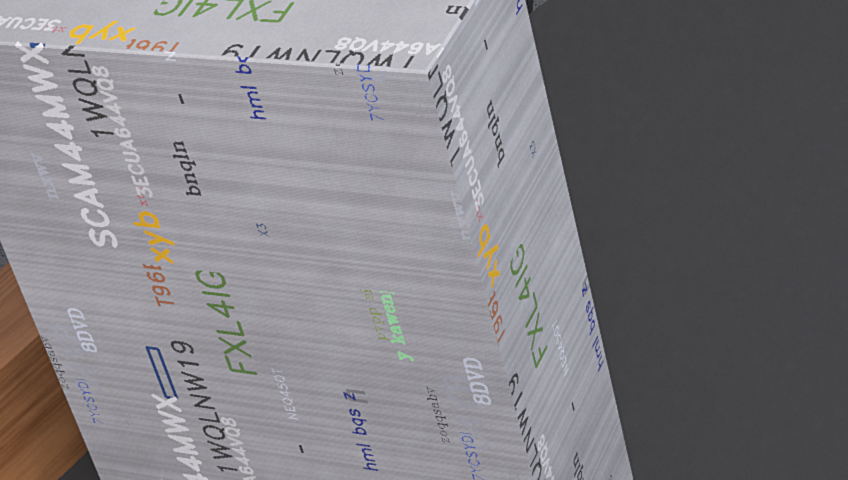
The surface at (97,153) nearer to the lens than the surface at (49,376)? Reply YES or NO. YES
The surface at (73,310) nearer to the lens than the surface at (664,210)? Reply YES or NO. YES
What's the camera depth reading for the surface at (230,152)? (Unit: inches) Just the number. 24.5
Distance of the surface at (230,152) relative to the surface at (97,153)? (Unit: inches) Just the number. 1.7
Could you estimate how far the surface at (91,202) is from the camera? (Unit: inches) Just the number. 25.9
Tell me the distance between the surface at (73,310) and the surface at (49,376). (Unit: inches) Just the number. 4.4
